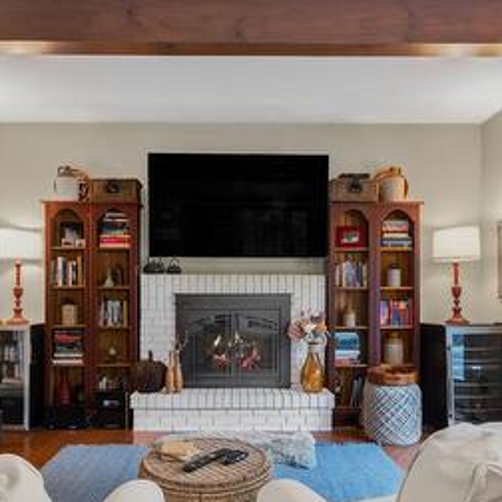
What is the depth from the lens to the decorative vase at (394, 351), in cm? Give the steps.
Edge pixels: (394, 333), (394, 365)
Real size across the view ≈ 26.8 cm
Apparent size = 365 − 333 = 32 px
Focal length ≈ 550 px
Distance = focal length × real size ÷ apparent size = 550 × 26.8 ÷ 32 = 460.6 cm
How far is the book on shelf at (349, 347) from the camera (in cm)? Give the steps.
Edge pixels: (347, 331), (347, 364)
Real size across the view ≈ 28.1 cm
Apparent size = 364 − 331 = 33 px
Distance = focal length × real size ÷ apparent size = 550 × 28.1 ÷ 33 = 468.3 cm
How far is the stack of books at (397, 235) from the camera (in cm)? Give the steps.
Edge pixels: (381, 235), (412, 235)
Real size across the view ≈ 26.8 cm
Apparent size = 412 − 381 = 31 px
Distance = focal length × real size ÷ apparent size = 550 × 26.8 ÷ 31 = 475.5 cm
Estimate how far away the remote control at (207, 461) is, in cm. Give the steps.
Edge pixels: (182, 470), (228, 449)
Real size across the view ≈ 18.5 cm
Apparent size = √((228 − 182)² + (470 − 449)²) = 51 px
Distance = focal length × real size ÷ apparent size = 550 × 18.5 ÷ 51 = 199.5 cm
